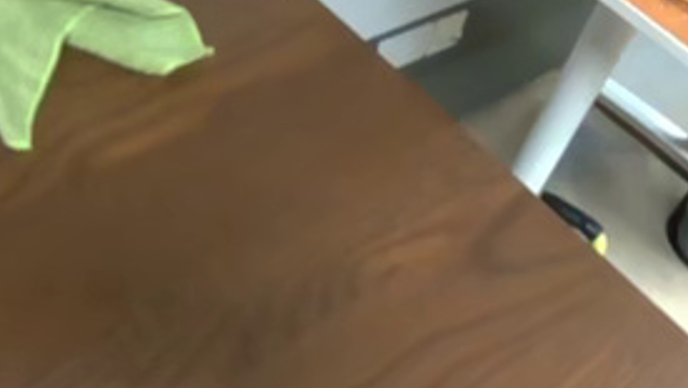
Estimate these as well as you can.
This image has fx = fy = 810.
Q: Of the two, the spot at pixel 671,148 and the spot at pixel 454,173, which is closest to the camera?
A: the spot at pixel 454,173
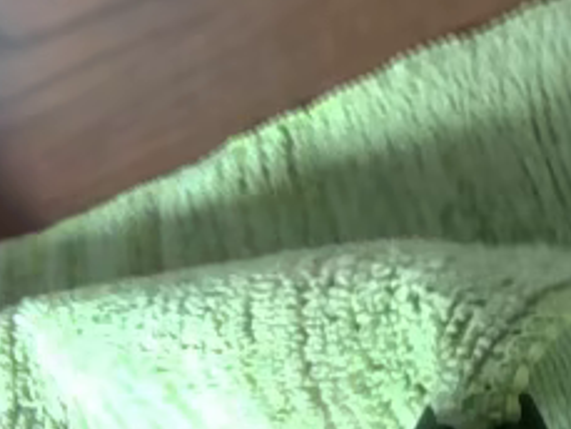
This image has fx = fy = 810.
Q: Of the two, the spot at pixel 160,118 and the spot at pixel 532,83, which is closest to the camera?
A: the spot at pixel 532,83
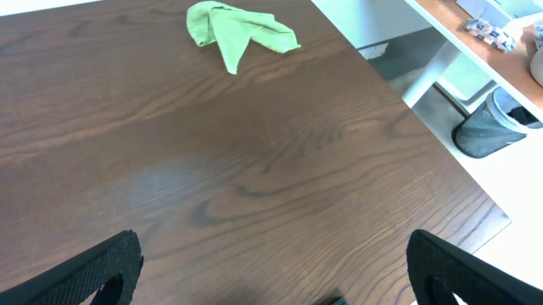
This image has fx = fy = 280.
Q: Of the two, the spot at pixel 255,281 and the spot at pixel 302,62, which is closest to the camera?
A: the spot at pixel 255,281
